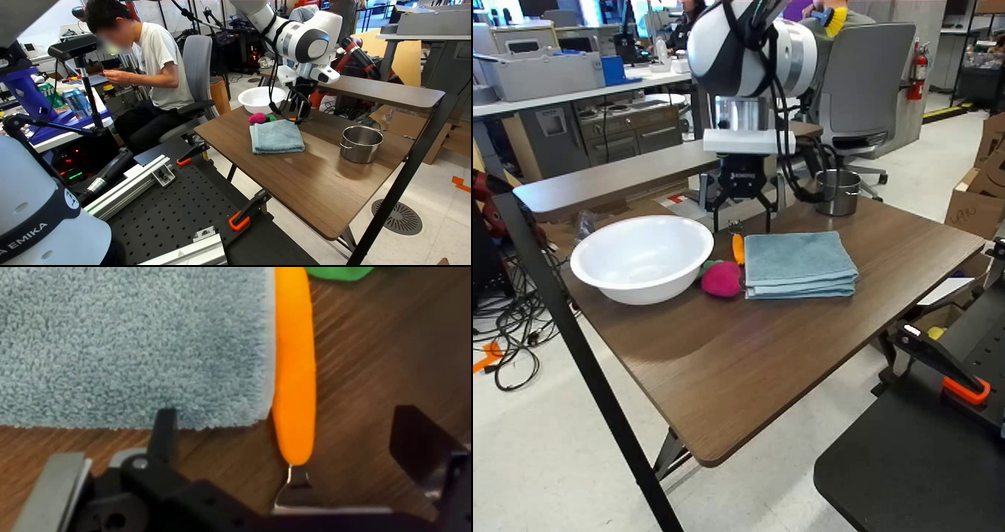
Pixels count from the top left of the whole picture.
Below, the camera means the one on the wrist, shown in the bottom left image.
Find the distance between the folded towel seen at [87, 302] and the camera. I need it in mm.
Roughly 152 mm from the viewpoint.
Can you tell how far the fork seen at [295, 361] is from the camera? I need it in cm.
18 cm or so.
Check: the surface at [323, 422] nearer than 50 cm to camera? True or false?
true
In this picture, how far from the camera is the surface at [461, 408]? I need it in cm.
Close to 20 cm.
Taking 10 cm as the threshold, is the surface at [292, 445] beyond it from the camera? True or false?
true
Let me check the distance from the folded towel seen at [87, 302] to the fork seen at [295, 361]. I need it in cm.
It's about 9 cm.
